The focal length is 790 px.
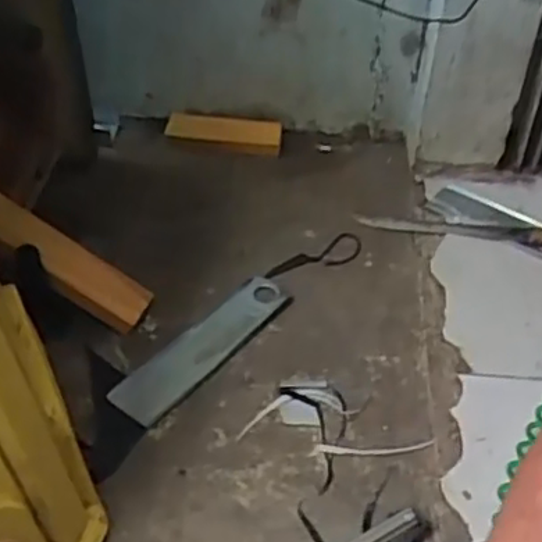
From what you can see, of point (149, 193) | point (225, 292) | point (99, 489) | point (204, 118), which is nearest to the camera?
point (99, 489)

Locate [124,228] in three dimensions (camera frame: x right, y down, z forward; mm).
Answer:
(-229, -66, 1232)

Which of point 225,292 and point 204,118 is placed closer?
point 225,292

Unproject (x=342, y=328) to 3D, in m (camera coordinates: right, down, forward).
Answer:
(0.103, 0.083, 1.135)

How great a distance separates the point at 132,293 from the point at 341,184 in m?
0.467

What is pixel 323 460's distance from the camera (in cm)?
96.0

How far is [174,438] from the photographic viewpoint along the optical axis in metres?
0.969

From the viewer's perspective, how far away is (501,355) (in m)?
1.086

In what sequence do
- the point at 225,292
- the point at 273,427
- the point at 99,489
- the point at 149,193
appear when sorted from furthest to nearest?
the point at 149,193
the point at 225,292
the point at 273,427
the point at 99,489

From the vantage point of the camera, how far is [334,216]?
1318 mm

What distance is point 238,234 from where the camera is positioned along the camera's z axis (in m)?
1.280

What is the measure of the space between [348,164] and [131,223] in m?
0.427

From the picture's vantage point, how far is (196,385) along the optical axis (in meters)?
1.031

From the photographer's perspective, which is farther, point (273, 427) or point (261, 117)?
point (261, 117)

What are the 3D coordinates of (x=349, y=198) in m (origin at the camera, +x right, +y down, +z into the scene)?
(0.135, -0.126, 1.353)

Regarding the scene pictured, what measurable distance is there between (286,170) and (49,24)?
48.0 centimetres

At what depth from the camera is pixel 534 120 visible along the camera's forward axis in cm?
139.1

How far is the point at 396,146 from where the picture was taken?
1.504 m

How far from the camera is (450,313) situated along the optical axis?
1.166m

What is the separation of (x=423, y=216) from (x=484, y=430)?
44.6 cm

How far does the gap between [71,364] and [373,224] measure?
1.819 ft

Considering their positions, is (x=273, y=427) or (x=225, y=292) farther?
(x=225, y=292)

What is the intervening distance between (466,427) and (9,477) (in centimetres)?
56.4
